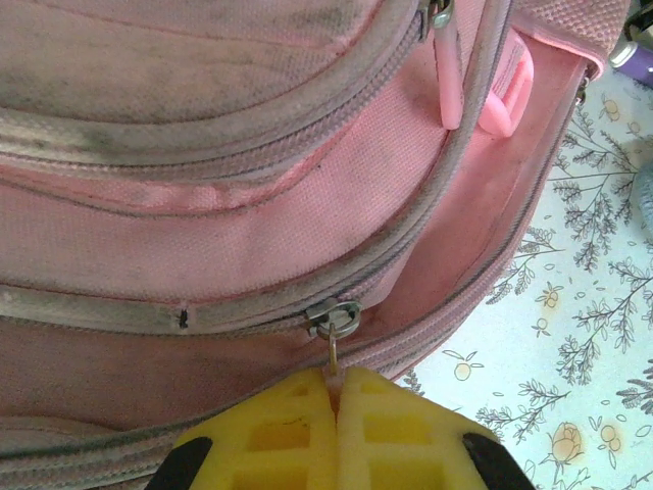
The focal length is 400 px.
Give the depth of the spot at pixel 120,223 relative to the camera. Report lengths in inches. 3.7 in
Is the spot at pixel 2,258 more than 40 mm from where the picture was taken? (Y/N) Y
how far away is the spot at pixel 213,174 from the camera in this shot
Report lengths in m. 0.088 m
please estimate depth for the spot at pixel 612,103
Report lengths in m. 0.243 m
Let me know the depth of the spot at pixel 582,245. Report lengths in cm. 21.7 cm
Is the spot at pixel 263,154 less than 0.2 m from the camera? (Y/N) Y
